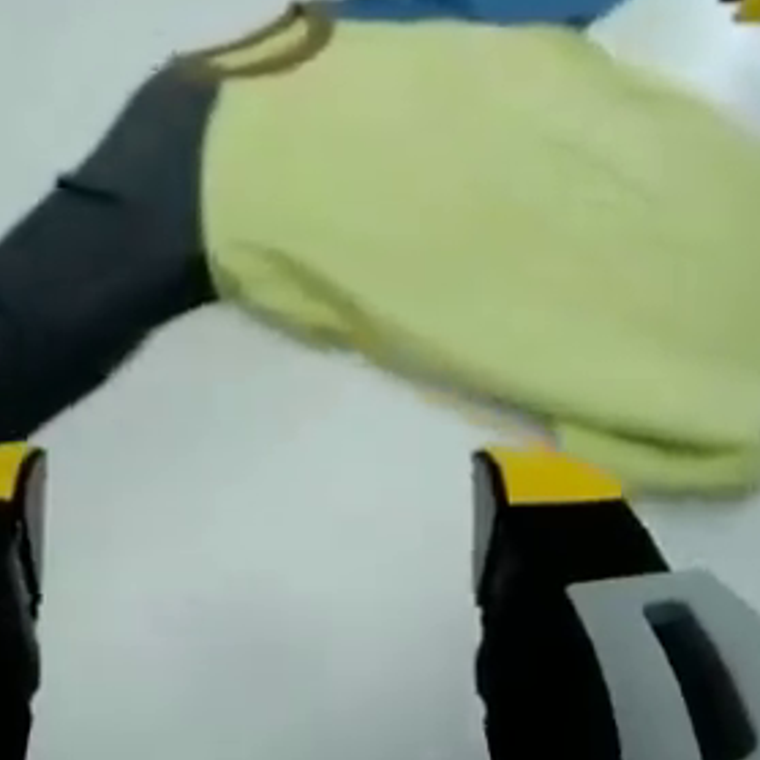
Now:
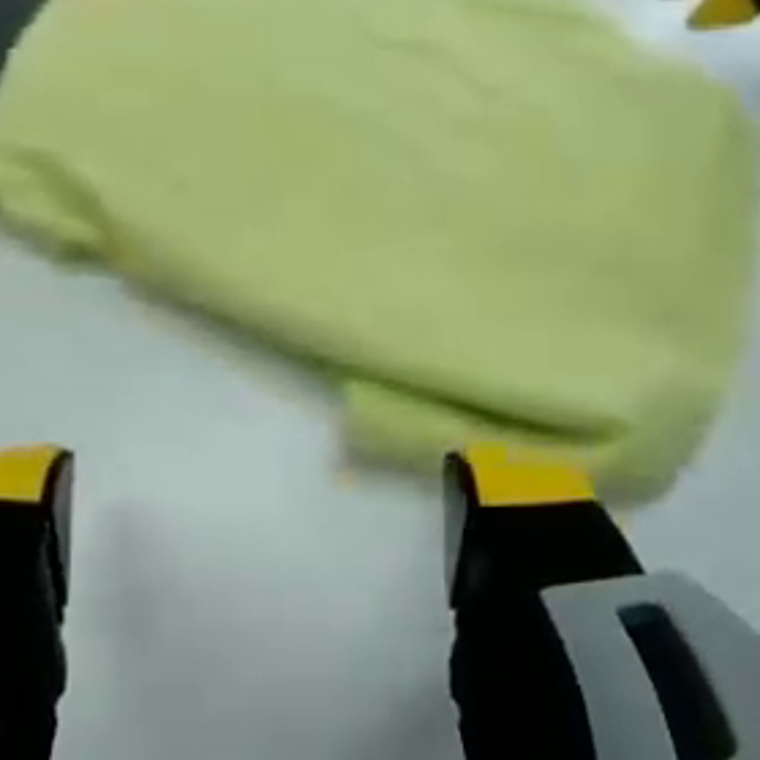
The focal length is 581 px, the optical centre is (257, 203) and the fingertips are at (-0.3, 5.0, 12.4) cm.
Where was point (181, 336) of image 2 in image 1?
[421, 401]
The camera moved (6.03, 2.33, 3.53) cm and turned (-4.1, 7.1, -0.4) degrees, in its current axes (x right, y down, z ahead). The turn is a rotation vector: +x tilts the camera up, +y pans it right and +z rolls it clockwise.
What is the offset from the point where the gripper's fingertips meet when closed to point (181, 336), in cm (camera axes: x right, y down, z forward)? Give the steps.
Match in image 1: (421, 401)
Lens distortion: too large to triangulate
Depth by eye ≈ 19.5 cm
Right of the camera = (x - centre x) * depth / focal length = (181 - 257) * 19.5 / 581 = -2.6 cm
Down from the camera = (y - centre y) * depth / focal length = (336 - 203) * 19.5 / 581 = 4.5 cm
From the fingertips = (right, down, depth) - fingertips = (-2.6, 4.5, 19.5) - (-0.3, 5.0, 12.4) = (-2.3, -0.5, 7.1) cm
Between the fingers? no
